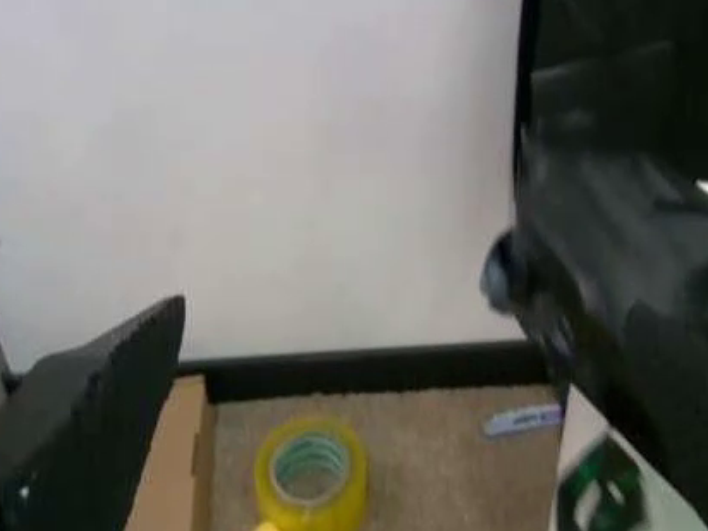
Compared with the bag at column 669, row 384, is the surface at column 476, row 74 farther from the camera?
yes

Compared with the surface at column 507, row 195, is the surface at column 679, row 45 farther from the camera?
no

Compared with the surface at column 411, row 14, is the surface at column 329, row 298 farther from the camera?
yes

So how far is the bag at column 669, row 384 from the surface at column 476, row 74 (m)? Answer in a sentence.
Measured in 3D, the distance from the bag at column 669, row 384 to the surface at column 476, row 74 is 0.510 meters.

please estimate depth for the surface at column 18, row 93
(in m) Answer in a sentence.
Relative to the camera, the surface at column 18, row 93 sits at a depth of 0.573 meters.

